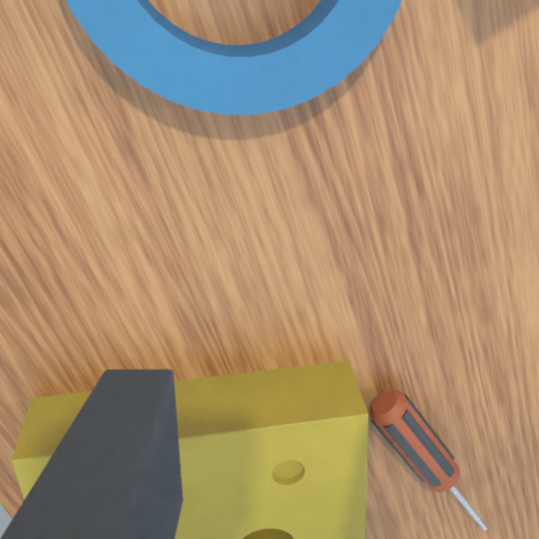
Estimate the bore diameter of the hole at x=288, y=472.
1.5 centimetres.

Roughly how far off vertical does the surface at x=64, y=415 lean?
0°.

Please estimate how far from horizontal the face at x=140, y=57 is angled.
0°.

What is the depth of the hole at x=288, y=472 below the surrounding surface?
0.4 centimetres.

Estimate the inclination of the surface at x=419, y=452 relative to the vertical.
82°.

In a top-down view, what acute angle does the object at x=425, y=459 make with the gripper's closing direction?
56°.

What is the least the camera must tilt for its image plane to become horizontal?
29°.

